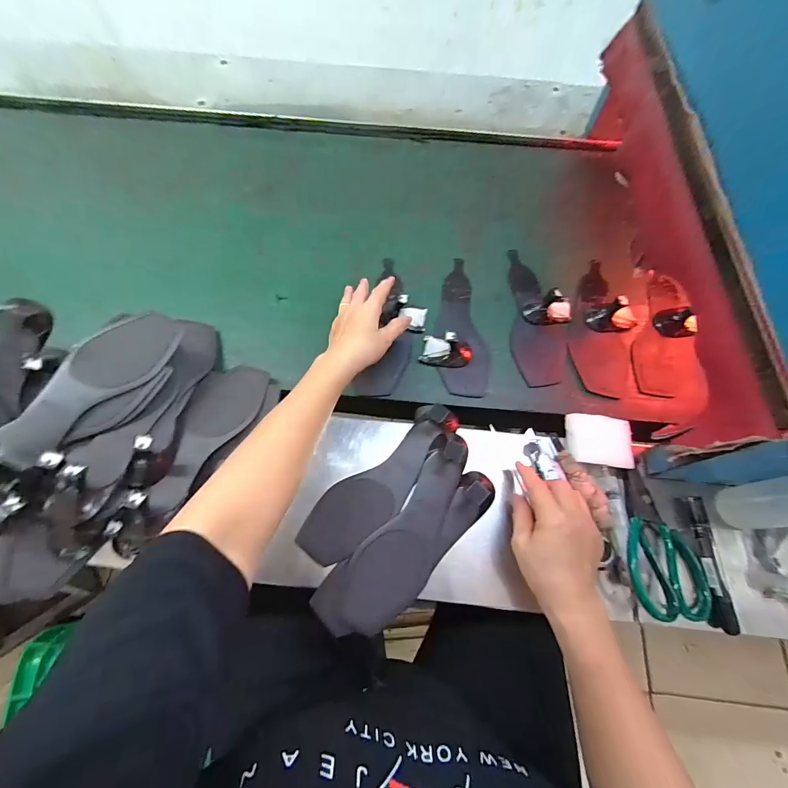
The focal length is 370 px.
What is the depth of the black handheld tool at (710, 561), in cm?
40.2
